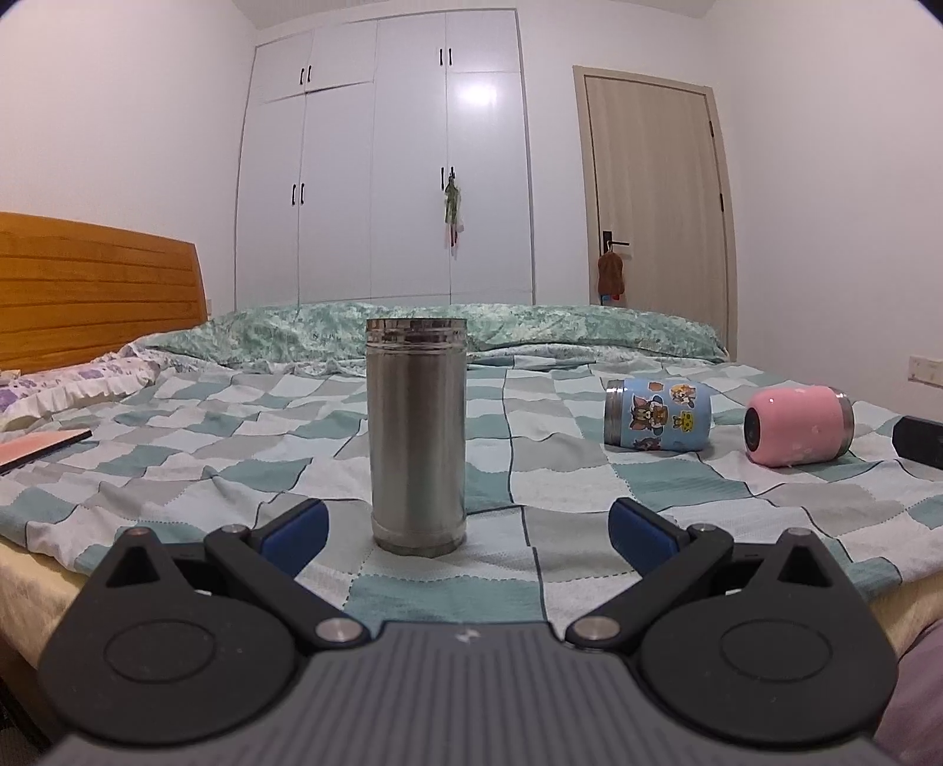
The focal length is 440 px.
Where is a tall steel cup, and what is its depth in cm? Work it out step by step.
Pixel: (414, 357)
Edges: (369, 437), (464, 437)
Apparent size = 464 − 369 = 95 px
True size ≈ 5.9 cm
Depth = focal length × true size / apparent size = 440 × 5.9 / 95 = 27.3 cm
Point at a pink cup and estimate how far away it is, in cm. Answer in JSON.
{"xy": [807, 423], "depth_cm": 34.1}
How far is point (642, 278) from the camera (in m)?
2.228
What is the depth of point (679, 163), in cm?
210.1
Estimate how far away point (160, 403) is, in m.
0.747
